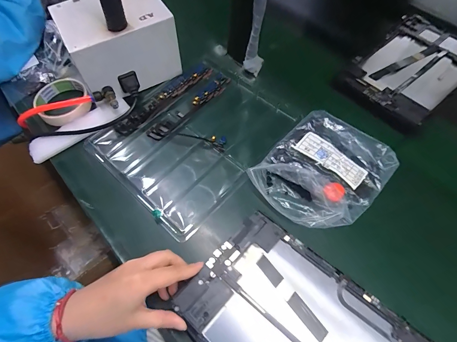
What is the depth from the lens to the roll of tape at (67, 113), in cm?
42.8
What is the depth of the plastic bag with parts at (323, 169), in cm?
35.9
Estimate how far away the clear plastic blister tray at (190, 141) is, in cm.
41.0
